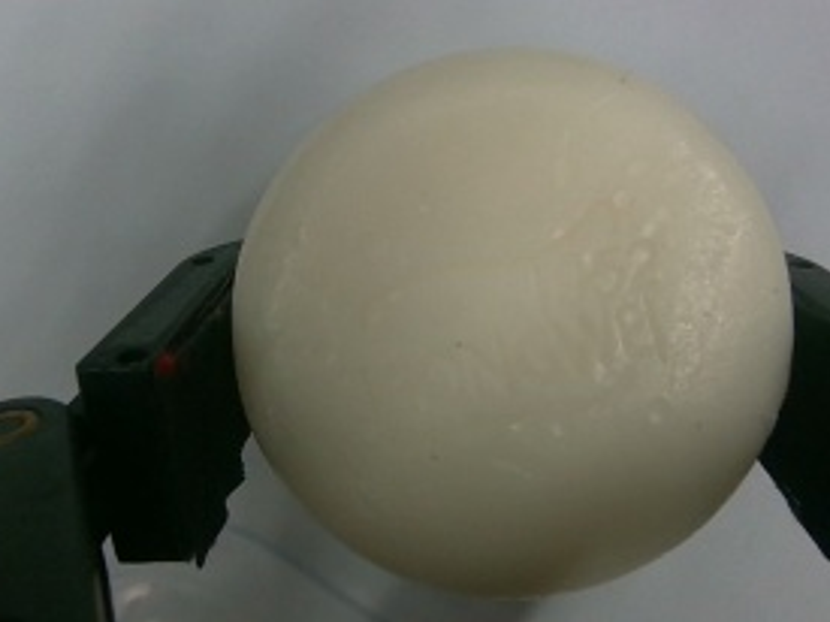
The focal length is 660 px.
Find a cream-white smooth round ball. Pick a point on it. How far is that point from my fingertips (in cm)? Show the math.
Where the fingertips would meet: at (487, 306), depth ≈ 11.4 cm
Cream-white smooth round ball: at (514, 300), depth ≈ 6.6 cm
Forward = object depth - fingertip depth = 6.6 - 11.4 = -4.8 cm
Right of the fingertips ≈ -0.1 cm
Down from the fingertips ≈ -0.4 cm
Straight-line distance = √(forward² + right² + down²) = √((-4.8)² + (-0.1)² + (-0.4)²) = 4.8 cm
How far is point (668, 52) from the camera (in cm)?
12.0
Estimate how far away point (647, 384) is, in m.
0.066
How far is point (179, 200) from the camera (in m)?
0.122
